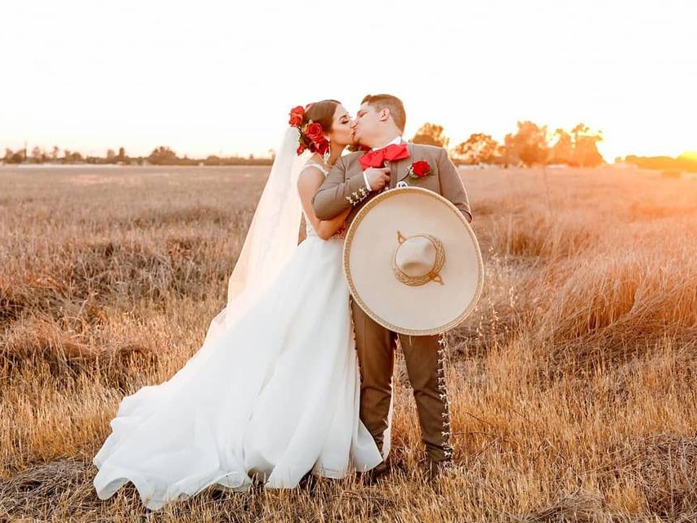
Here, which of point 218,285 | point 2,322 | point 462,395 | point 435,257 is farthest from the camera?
point 218,285

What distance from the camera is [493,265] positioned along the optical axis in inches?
344

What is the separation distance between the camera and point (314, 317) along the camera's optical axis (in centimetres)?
373

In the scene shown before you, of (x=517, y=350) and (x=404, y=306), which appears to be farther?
(x=517, y=350)

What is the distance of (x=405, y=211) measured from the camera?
3.37m

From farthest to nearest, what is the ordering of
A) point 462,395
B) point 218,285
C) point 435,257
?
point 218,285, point 462,395, point 435,257

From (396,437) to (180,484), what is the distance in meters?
1.37

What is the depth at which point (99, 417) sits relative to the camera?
4.40m

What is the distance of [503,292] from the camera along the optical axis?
6.61m

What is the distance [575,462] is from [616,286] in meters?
2.57

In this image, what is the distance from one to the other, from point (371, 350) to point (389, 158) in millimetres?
1035

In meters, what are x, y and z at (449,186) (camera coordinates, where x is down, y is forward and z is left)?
(-0.39, 3.49, -0.52)

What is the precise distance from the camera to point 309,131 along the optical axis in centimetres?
371

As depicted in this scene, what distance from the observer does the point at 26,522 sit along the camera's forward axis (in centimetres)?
329

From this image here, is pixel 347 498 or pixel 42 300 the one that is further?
pixel 42 300

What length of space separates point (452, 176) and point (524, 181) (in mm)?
30729

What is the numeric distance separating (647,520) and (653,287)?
3296mm

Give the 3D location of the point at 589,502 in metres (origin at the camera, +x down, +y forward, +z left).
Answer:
(1.10, 3.07, -1.10)

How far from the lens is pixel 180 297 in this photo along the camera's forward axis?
25.3ft

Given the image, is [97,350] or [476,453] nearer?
[476,453]

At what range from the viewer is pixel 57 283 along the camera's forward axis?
7432 millimetres

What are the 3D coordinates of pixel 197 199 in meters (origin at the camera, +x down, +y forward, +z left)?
(-1.80, 19.70, 4.42)

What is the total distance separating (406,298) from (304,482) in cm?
117
